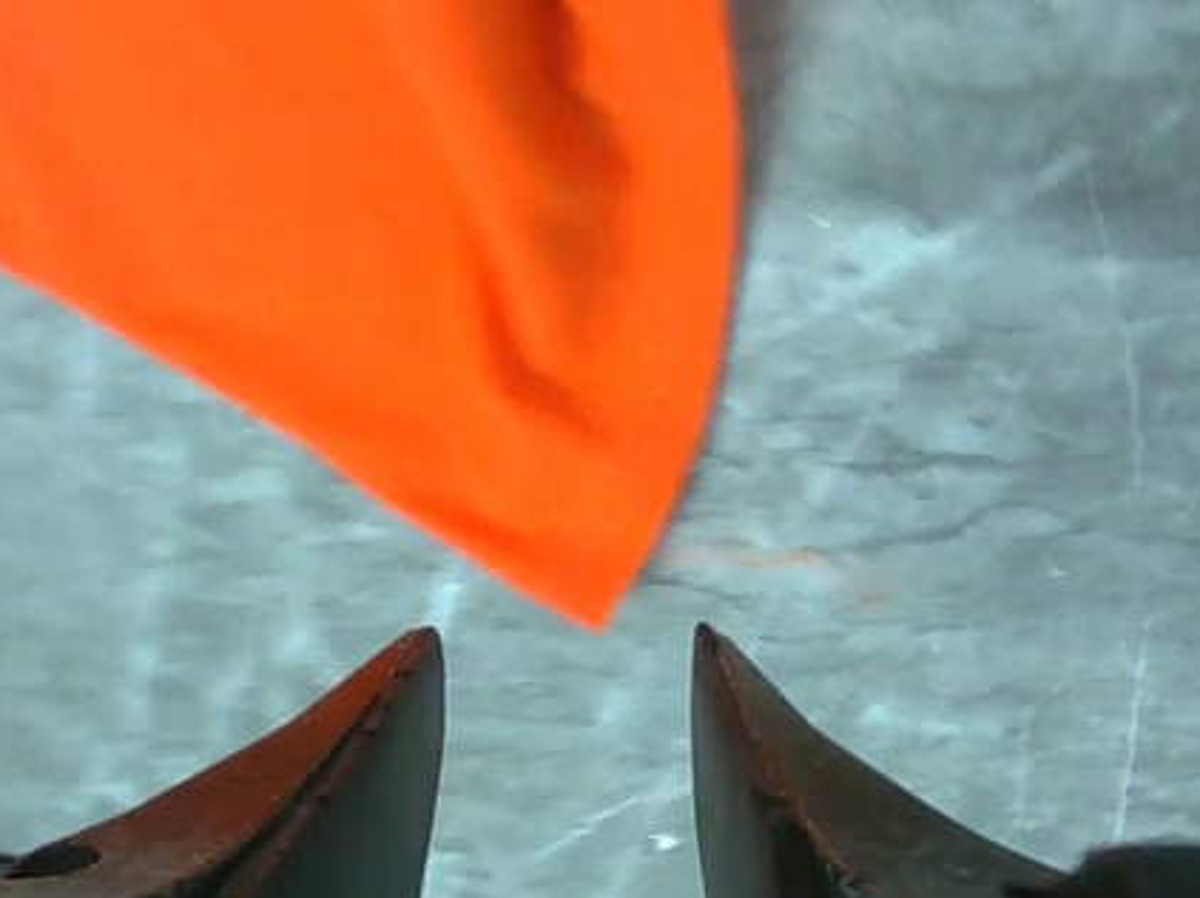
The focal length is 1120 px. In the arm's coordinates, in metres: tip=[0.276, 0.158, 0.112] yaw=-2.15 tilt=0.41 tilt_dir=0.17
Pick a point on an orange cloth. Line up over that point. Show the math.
Orange cloth: at (362, 123)
Where the gripper would land: (719, 356)
Error right in the image ≈ -0.073 m
Error up in the image ≈ 0.043 m
Image right, in the arm's axes = (cos(yaw), sin(yaw)) = (cos(-2.15), sin(-2.15)) = (-0.547, -0.837)
Image up, in the arm's axes = (-sin(yaw), cos(yaw)) = (0.837, -0.547)
Move = error right × image right + error up × image up = -0.073 × (-0.547, -0.837) + 0.043 × (0.837, -0.547) = (0.076, 0.038) m
Goal = tip + move = (0.276, 0.158) + (0.076, 0.038) = (0.352, 0.196) m
Distance to move = √(0.076² + 0.038²) = 0.085 m
Lined up already (within 0.02 m)? 0.085 ≥ 0.02, so no
